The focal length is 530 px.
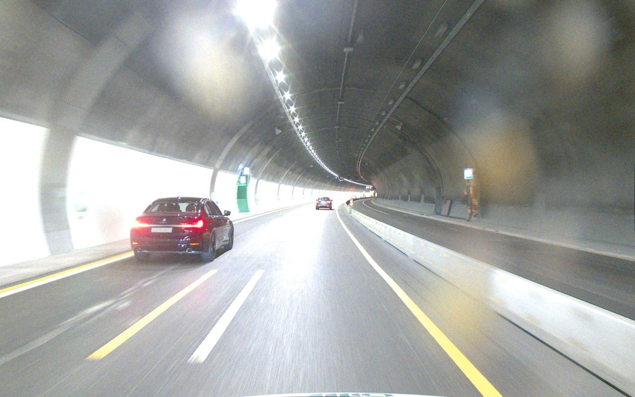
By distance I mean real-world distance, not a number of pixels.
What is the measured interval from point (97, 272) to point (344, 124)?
42.8 m

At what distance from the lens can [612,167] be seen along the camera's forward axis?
18.0 m

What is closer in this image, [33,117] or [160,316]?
[160,316]

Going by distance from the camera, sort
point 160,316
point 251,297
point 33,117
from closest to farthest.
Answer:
1. point 160,316
2. point 251,297
3. point 33,117

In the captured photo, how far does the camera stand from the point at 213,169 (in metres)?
33.0

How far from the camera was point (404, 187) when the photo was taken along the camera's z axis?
67349 mm

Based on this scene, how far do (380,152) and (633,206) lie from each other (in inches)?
1929

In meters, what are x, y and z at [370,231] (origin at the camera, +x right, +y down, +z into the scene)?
(2.18, 1.56, 24.17)

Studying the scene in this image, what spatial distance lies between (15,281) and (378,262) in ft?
24.4

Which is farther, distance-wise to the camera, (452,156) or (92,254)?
(452,156)

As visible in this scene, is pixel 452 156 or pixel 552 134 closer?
pixel 552 134

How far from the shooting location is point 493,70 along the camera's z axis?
70.8 feet

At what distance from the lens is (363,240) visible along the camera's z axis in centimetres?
1938

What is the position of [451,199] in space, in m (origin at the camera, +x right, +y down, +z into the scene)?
(9.83, 0.29, 40.78)

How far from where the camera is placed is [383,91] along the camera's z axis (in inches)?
1320

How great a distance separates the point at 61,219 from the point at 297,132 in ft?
119

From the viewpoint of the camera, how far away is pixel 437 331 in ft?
20.3

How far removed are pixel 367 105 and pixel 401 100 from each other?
6353 mm

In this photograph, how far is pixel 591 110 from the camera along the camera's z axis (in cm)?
1800

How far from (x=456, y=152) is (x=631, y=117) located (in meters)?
20.0

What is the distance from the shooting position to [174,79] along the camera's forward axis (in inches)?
726

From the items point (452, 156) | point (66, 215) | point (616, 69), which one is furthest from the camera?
point (452, 156)

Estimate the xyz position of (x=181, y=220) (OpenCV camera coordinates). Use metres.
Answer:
(-2.85, 0.49, 10.78)
